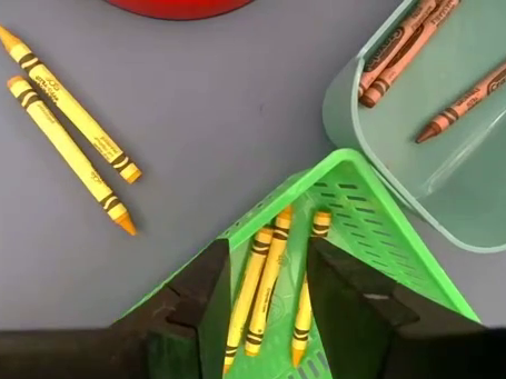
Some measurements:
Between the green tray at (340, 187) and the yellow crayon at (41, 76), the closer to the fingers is the green tray.
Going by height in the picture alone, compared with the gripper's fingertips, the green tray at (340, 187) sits higher.
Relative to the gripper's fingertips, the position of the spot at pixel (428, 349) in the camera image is lower.
